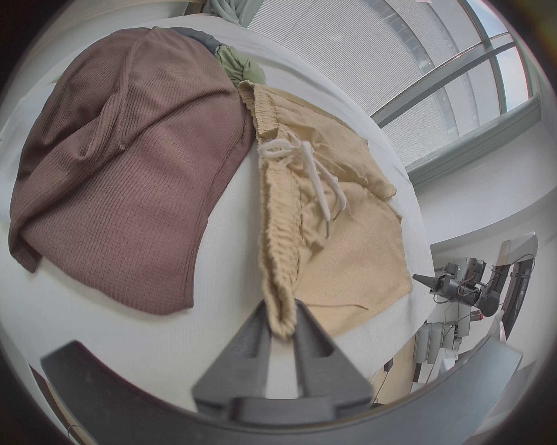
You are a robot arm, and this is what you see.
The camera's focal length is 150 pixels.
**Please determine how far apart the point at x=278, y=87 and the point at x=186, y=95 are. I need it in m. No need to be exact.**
0.27 meters

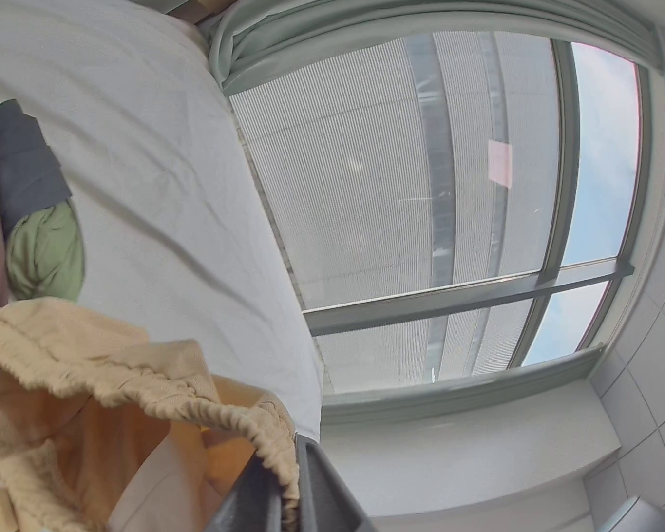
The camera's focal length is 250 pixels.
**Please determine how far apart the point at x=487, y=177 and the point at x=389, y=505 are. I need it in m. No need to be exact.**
2.23 meters

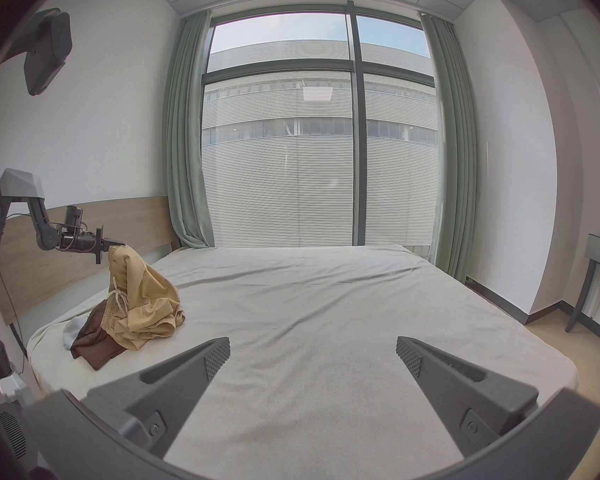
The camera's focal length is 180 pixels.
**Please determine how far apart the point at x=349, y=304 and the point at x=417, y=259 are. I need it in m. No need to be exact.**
0.77 meters

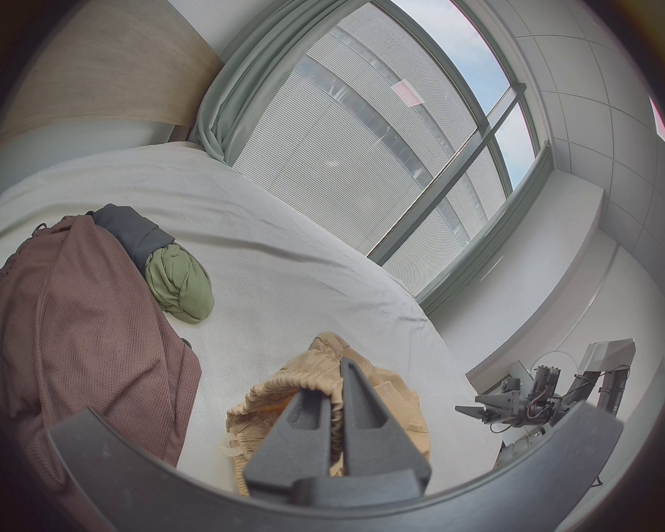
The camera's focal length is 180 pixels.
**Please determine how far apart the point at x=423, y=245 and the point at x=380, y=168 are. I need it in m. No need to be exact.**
0.77 meters

